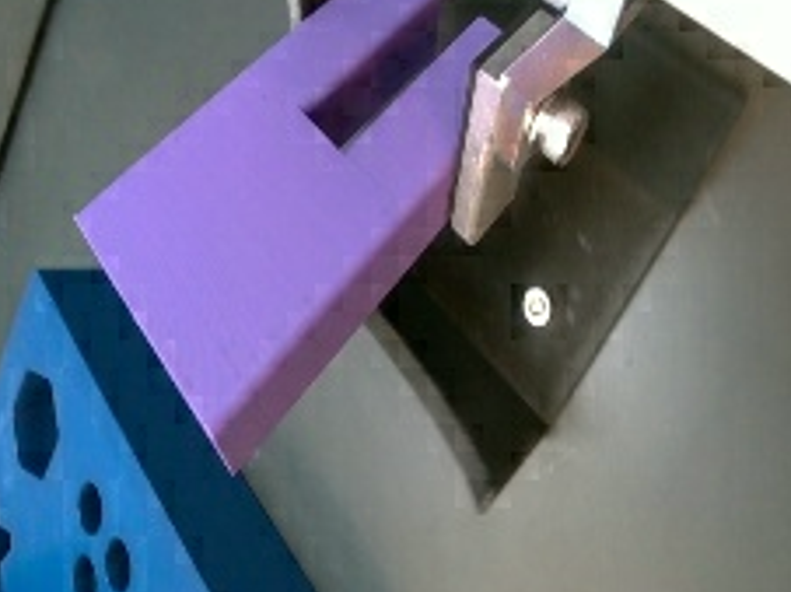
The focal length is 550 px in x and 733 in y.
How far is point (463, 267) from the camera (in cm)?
21.6
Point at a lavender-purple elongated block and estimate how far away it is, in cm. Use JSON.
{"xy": [257, 239], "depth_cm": 12.2}
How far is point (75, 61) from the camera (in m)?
0.364
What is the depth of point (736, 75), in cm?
17.9
